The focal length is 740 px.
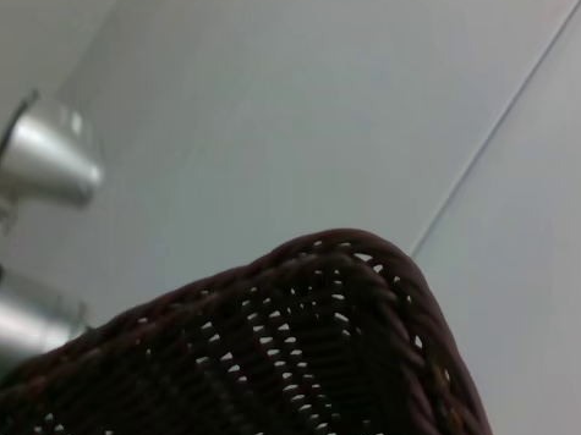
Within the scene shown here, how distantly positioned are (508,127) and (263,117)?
0.31 m

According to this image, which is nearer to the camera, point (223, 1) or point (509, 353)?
point (509, 353)

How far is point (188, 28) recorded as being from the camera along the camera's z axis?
1010mm

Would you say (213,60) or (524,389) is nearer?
(524,389)

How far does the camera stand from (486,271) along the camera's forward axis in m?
0.52

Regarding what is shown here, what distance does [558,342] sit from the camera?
0.47 metres

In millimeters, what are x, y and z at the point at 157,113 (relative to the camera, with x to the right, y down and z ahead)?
(-174, -137, 969)

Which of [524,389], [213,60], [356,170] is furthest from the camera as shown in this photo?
[213,60]

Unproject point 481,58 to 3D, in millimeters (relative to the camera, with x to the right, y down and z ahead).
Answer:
(157, -132, 607)

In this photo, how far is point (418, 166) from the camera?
0.61 m

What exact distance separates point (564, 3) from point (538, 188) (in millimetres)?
159

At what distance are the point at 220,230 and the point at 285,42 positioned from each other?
8.96 inches

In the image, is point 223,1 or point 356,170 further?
point 223,1

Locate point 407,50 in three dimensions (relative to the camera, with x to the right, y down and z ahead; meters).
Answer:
(0.108, -0.153, 0.675)

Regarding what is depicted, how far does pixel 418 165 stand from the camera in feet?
1.99

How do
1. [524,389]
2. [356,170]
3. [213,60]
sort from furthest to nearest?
[213,60] > [356,170] > [524,389]

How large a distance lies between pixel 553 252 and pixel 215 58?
554 millimetres

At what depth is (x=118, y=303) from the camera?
85.0cm

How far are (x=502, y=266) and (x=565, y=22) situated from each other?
199 millimetres

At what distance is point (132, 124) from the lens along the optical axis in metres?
1.00

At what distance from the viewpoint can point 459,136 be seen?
1.933ft

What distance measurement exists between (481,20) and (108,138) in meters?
0.58

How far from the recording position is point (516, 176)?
21.13 inches
